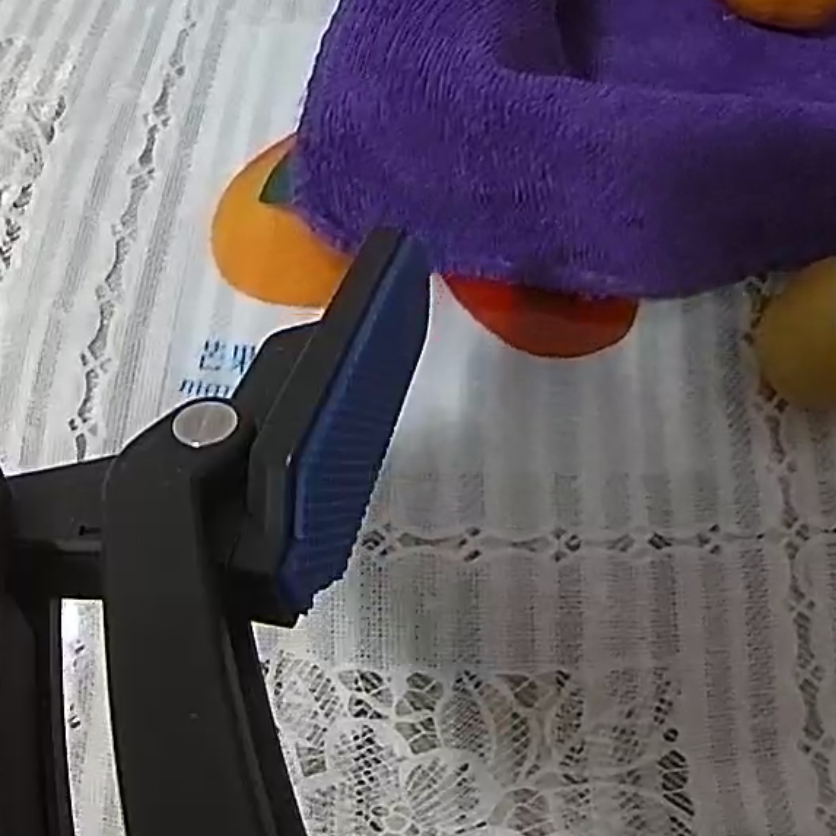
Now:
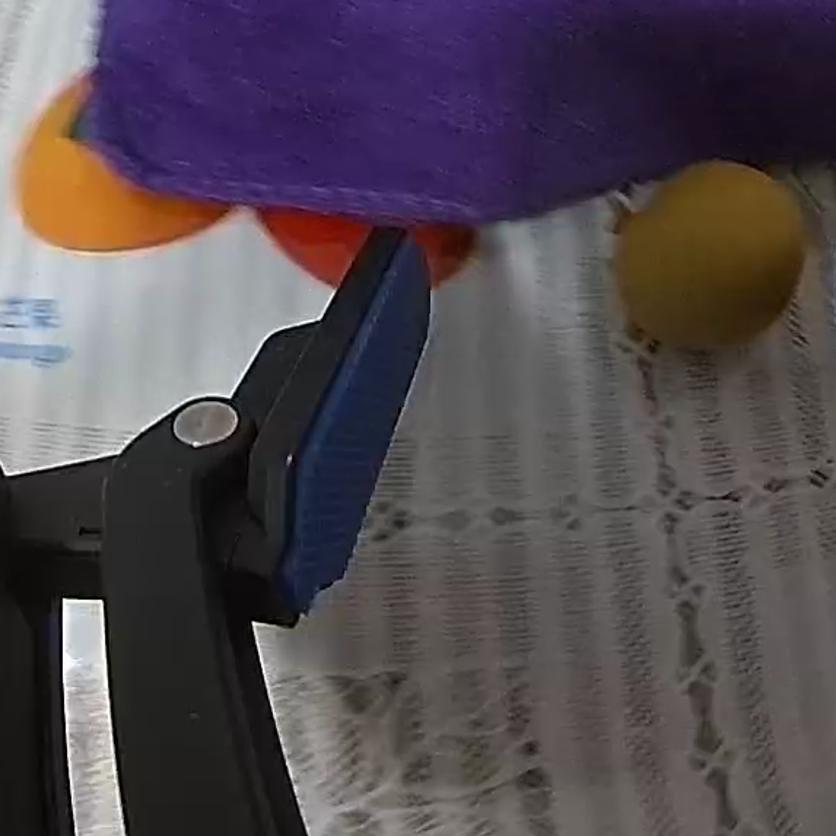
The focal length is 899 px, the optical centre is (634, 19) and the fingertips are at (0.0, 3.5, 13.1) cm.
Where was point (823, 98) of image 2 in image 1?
out of view
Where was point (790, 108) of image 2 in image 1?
out of view
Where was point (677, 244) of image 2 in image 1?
[803, 322]
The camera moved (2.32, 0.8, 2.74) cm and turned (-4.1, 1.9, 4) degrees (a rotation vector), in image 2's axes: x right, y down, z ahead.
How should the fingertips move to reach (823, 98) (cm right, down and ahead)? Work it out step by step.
In image 1: out of view, so can't triangulate
Depth by eye ≈ 14.2 cm
Right of the camera = (x - centre x) × depth / focal length = (823 - 634) × 14.2 / 899 = 3.0 cm
Down from the camera = (y - centre y) × depth / focal length = (98 - 19) × 14.2 / 899 = 1.2 cm
From the fingertips = (right, down, depth) - fingertips = (3.0, 1.2, 14.2) - (0.0, 3.5, 13.1) = (3.0, -2.3, 1.1) cm
Would the fingertips close on that exact spot? no
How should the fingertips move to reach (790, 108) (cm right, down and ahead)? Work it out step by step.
In image 1: out of view, so can't triangulate
Depth by eye ≈ 14.1 cm
Right of the camera = (x - centre x) × depth / focal length = (790 - 634) × 14.1 / 899 = 2.4 cm
Down from the camera = (y - centre y) × depth / focal length = (108 - 19) × 14.1 / 899 = 1.4 cm
From the fingertips = (right, down, depth) - fingertips = (2.4, 1.4, 14.1) - (0.0, 3.5, 13.1) = (2.4, -2.1, 1.0) cm
Would the fingertips close on that exact spot? no
